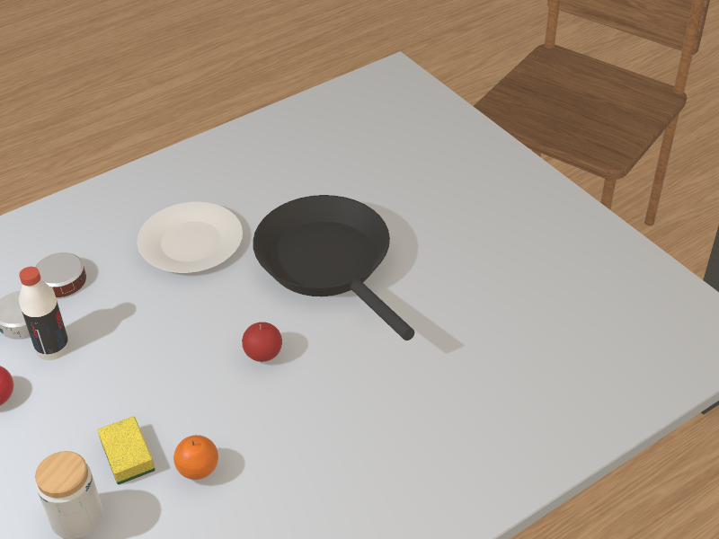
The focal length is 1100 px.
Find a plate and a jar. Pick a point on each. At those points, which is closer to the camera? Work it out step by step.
Plate: at (190, 237), depth ~ 200.0 cm
Jar: at (68, 495), depth ~ 148.8 cm
Depths: 148.8 < 200.0
Closer: jar
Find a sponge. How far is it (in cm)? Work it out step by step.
Pixel: (126, 450)
Opposite edges: (107, 457), (145, 442)
Size in pixels = sqrt((145 - 107)**2 + (457 - 442)**2) = 41 px
Physical size ~ 5.8 cm
Depth = focal length * physical size / size in pixels = 1100 * 5.8 / 41 = 155.6 cm
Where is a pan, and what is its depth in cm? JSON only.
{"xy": [326, 250], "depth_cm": 197.0}
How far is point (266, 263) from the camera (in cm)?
192.7
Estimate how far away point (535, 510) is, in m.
1.580
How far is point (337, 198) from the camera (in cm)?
201.1
